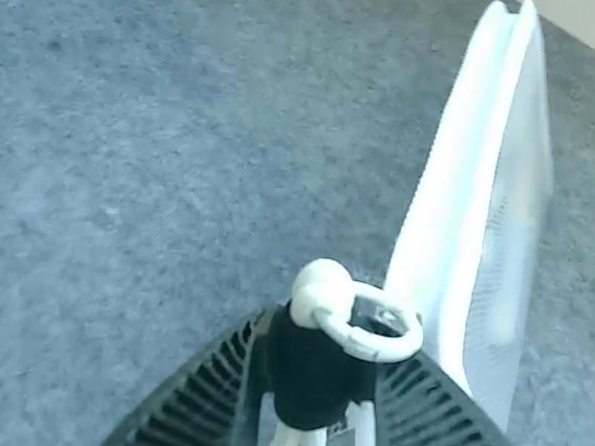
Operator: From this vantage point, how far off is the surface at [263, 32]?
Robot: about 404 millimeters
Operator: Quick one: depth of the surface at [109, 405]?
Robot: about 236 millimeters
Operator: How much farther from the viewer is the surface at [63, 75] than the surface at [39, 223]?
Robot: about 66 millimeters
